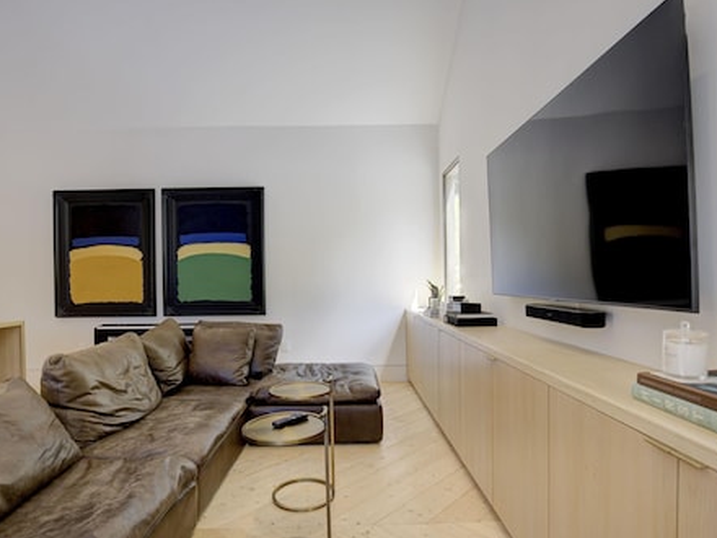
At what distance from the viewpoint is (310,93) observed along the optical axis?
13.6 feet

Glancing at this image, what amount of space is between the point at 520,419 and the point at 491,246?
4.45 ft

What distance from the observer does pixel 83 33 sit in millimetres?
3611

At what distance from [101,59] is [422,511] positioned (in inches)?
178

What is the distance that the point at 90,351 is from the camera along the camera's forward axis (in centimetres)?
208

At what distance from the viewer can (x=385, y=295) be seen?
4471 mm

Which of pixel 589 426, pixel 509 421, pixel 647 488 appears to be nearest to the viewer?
pixel 647 488

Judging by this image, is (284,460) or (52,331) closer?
(284,460)

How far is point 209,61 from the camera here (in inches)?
151

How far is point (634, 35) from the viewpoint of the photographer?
137 centimetres

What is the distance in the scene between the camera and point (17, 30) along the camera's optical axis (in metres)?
3.60

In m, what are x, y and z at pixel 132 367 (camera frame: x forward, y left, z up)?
(2.25, 1.28, -0.56)

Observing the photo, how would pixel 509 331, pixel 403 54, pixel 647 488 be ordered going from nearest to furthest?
pixel 647 488 < pixel 509 331 < pixel 403 54

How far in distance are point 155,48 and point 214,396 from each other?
10.4 ft

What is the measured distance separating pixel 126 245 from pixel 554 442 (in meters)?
4.48

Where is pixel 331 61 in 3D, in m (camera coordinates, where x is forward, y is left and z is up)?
(3.85, 0.26, 1.91)

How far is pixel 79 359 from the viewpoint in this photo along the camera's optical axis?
1.95 m

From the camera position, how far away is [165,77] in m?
3.97

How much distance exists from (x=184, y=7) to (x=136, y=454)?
136 inches

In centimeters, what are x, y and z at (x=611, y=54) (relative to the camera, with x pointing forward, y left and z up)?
(147, -88, 74)

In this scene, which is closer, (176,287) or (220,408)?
(220,408)

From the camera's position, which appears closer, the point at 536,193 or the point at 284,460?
the point at 536,193

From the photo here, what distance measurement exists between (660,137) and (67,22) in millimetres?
4433
